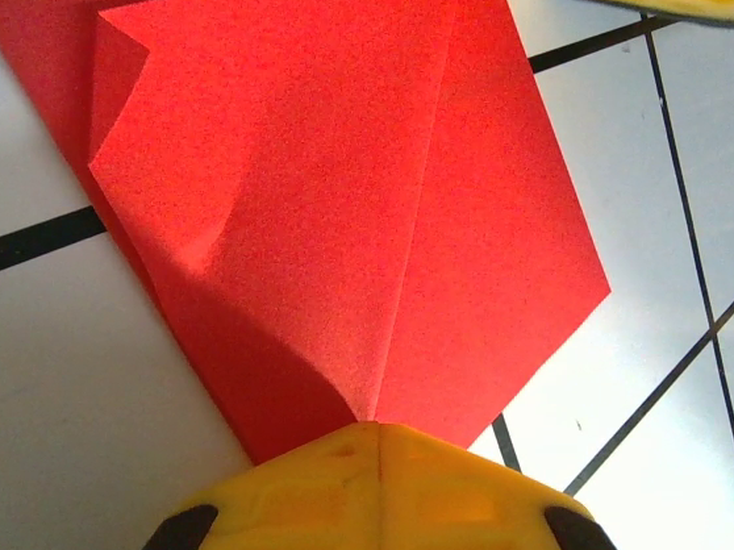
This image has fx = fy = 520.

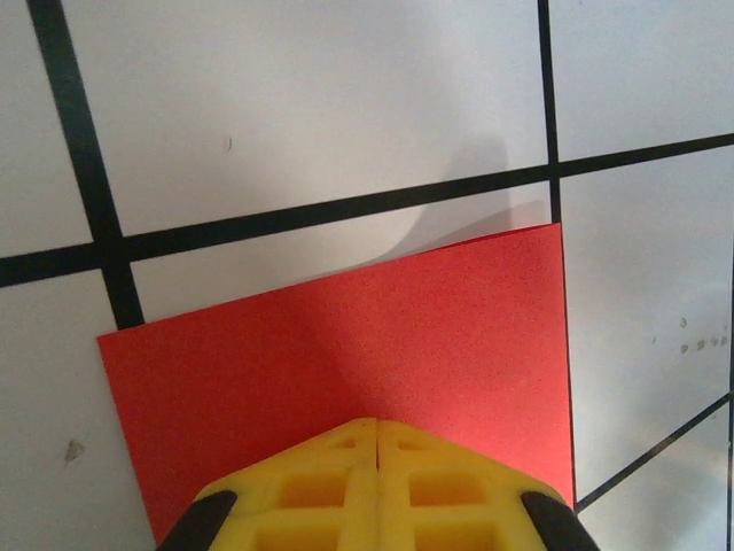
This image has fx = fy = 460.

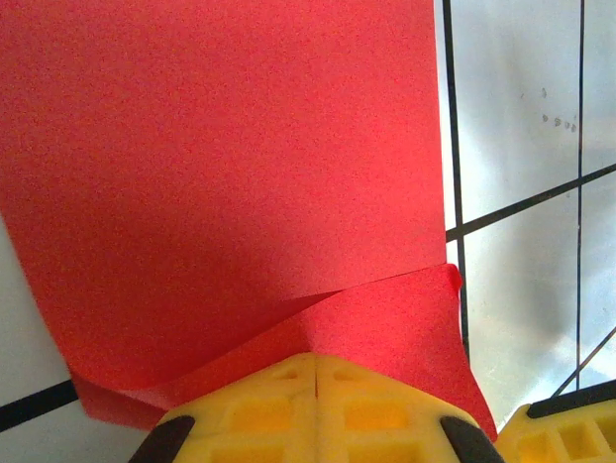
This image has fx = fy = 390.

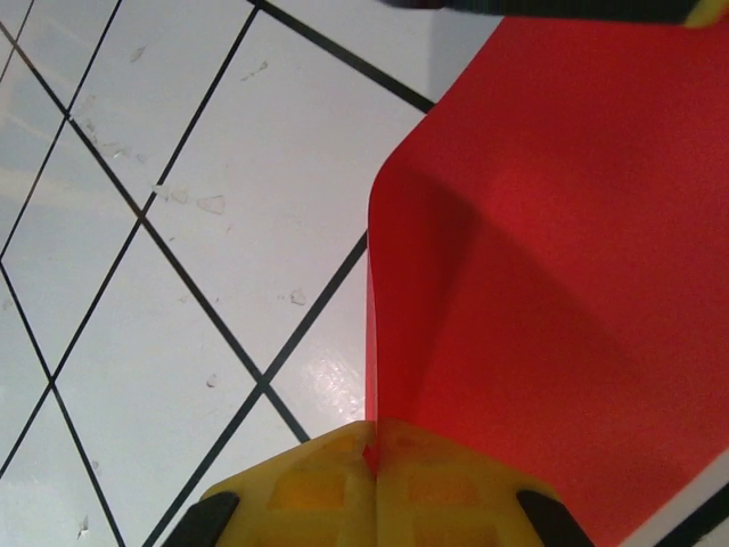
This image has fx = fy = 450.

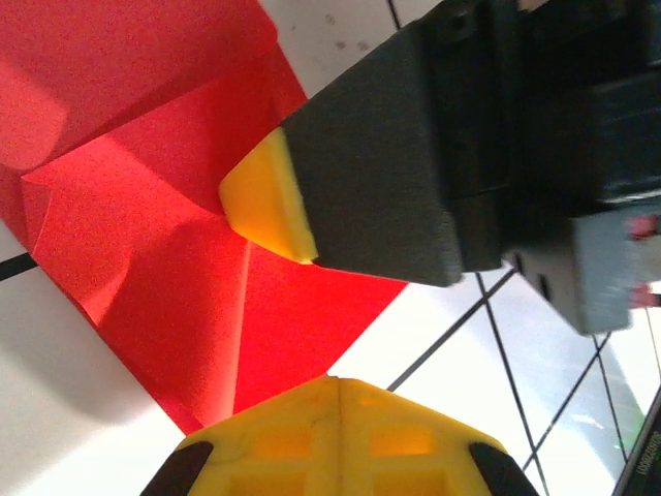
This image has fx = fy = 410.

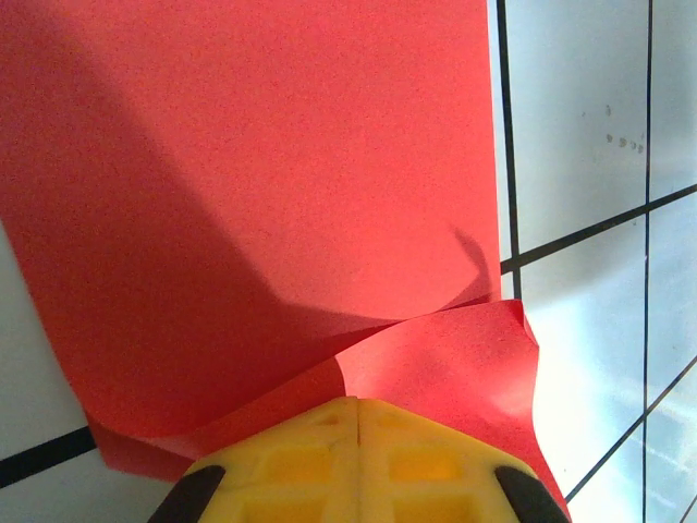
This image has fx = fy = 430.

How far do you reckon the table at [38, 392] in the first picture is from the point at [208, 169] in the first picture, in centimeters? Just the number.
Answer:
3.9
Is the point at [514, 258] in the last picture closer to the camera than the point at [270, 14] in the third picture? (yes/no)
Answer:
no
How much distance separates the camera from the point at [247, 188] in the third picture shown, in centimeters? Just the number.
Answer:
8.1
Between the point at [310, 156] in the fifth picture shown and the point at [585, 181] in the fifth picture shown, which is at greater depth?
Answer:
point at [310, 156] in the fifth picture shown
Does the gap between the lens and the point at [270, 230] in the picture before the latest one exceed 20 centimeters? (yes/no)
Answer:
no
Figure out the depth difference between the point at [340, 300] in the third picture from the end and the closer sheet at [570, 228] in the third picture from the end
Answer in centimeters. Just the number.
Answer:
3.8
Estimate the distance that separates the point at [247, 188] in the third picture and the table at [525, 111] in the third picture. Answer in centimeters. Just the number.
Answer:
12.2
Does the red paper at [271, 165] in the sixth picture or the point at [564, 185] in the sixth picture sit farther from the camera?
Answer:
point at [564, 185] in the sixth picture
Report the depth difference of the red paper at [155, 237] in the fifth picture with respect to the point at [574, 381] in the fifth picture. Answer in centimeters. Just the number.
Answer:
-14.7
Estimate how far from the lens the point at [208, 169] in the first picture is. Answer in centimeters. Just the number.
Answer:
7.9
